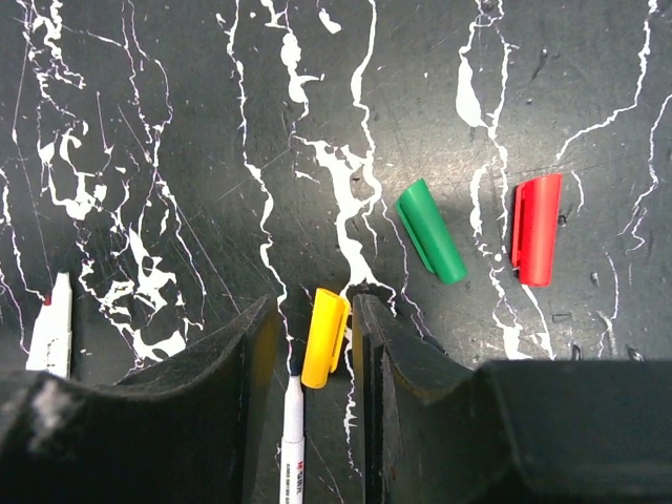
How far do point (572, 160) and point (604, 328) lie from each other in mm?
67

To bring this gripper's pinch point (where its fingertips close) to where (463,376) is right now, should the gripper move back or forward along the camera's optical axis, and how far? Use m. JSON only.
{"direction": "back", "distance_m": 0.074}

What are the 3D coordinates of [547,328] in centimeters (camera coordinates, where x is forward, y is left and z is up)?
(16.4, -8.4, -2.9)

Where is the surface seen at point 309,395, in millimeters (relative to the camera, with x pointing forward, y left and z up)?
(185, 12, -62)

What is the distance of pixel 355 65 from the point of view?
16.8cm

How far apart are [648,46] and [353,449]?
197 millimetres

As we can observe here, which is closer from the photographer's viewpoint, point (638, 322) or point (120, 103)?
point (638, 322)

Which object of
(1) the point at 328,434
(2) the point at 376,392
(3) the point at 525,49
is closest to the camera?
(2) the point at 376,392

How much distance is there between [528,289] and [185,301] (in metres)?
0.15

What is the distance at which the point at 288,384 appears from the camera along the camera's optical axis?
0.18m

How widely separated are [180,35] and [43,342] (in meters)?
0.16

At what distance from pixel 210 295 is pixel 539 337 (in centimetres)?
14.2

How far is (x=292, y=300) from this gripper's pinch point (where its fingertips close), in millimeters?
35

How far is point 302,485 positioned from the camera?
0.19 meters

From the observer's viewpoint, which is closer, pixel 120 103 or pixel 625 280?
pixel 625 280

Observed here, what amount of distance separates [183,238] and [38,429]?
166 mm

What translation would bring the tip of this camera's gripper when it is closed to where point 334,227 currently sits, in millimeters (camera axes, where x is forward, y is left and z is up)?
(26, -7, 29)

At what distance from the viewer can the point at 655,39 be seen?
148 mm

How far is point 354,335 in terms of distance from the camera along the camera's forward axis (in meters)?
0.15

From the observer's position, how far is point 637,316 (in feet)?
0.52

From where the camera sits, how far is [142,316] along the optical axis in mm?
196

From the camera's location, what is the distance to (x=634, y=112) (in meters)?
0.15

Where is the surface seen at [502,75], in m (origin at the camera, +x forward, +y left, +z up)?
(0.158, -0.064, 0.070)

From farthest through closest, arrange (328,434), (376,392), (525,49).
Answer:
(328,434), (525,49), (376,392)

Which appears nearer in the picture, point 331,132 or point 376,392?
point 376,392

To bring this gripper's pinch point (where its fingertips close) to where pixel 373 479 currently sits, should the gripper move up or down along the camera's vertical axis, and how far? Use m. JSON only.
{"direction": "down", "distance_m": 0.037}

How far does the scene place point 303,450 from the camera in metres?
0.19
